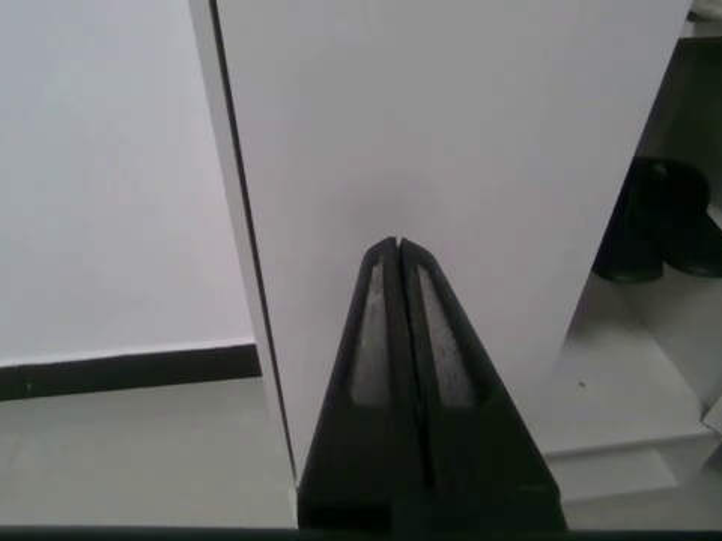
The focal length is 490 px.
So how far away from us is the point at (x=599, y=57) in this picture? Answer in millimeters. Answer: 246 mm
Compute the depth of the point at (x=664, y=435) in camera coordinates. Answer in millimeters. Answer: 511 mm
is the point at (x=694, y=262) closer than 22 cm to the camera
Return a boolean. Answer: false
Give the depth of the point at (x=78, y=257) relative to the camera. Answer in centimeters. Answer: 57.2 cm
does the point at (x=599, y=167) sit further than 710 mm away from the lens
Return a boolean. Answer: false
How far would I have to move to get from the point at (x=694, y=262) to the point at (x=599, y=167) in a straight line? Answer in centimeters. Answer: 19.1 cm
